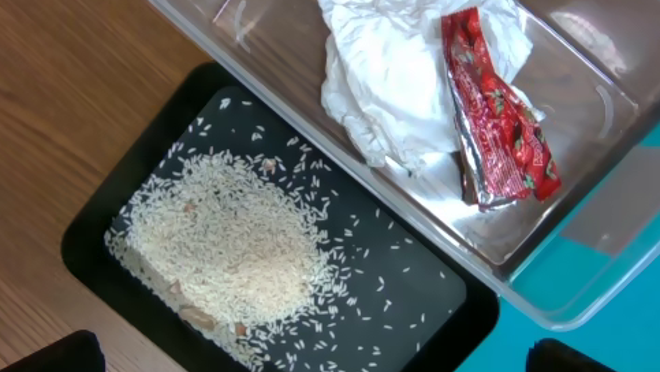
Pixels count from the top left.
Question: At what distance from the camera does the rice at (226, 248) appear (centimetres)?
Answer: ~34.3 centimetres

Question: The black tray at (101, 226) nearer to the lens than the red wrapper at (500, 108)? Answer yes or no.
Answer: no

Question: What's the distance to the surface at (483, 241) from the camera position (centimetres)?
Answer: ~34.0 centimetres

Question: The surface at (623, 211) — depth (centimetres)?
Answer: ~27.6 centimetres

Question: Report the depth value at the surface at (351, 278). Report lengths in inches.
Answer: ~13.5 inches

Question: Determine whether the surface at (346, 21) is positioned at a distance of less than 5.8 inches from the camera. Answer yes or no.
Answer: no

